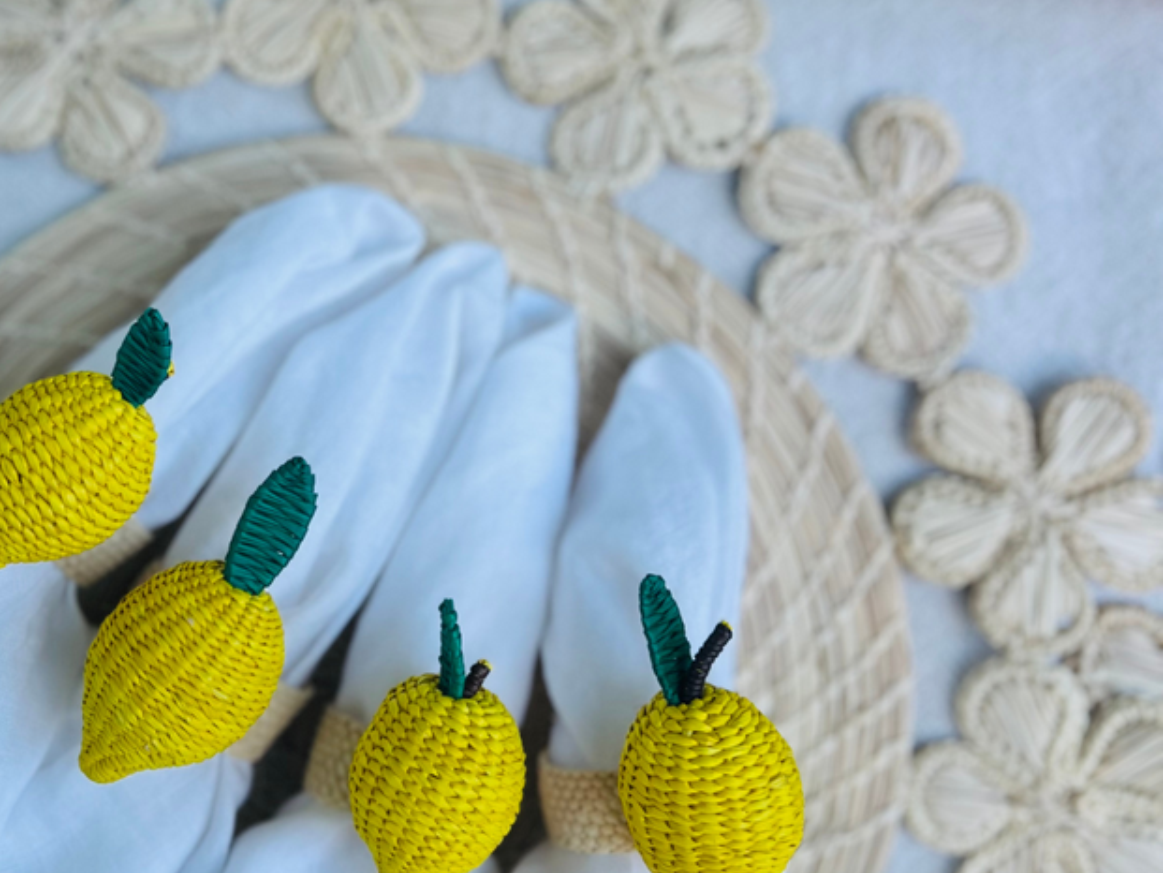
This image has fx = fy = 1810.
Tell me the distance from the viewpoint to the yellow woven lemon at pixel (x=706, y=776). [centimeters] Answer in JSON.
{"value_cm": 45.9}
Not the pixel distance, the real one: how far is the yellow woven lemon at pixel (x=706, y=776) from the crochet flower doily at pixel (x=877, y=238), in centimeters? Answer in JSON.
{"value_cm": 21.7}
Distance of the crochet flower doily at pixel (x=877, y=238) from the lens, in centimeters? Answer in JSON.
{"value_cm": 59.8}
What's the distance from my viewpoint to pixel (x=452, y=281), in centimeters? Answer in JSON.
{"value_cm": 57.2}
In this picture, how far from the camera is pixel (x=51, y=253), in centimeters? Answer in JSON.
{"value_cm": 59.2}
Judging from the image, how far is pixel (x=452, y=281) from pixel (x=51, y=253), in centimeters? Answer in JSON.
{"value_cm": 13.2}
